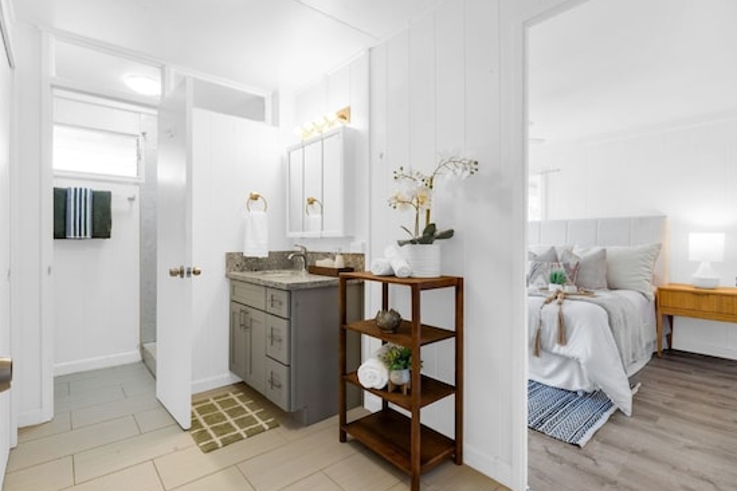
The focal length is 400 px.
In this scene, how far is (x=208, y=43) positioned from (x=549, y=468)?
3.22 metres

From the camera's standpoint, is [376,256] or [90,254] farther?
[90,254]

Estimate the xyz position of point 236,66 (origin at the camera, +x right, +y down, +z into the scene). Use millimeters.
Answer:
(-985, -1337, 2934)

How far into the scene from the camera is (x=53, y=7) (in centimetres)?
220

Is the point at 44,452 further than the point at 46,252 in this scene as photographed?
No

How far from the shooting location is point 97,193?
10.7 ft

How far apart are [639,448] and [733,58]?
2.73 m

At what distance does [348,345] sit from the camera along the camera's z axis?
8.65ft

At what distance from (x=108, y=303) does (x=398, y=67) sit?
313 cm

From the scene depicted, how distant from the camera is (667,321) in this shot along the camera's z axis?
13.7 feet

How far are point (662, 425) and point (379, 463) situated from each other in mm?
1805

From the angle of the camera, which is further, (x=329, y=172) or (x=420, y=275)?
(x=329, y=172)

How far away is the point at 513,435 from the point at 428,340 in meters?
0.58

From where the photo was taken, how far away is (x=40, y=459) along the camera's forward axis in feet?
6.51

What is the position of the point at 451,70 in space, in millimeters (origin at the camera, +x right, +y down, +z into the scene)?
(439, -928, 2109)

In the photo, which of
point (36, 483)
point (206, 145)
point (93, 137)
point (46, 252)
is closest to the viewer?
point (36, 483)

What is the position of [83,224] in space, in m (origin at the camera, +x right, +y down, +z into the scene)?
(-2.34, -0.17, 3.19)

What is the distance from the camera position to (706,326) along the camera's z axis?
3.97 metres

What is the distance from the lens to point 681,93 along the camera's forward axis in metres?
3.44

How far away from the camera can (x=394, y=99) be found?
8.05ft

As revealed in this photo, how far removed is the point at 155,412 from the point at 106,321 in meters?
1.34

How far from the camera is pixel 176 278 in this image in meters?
2.34

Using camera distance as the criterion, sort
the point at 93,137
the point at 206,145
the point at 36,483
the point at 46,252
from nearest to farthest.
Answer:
the point at 36,483 < the point at 46,252 < the point at 206,145 < the point at 93,137
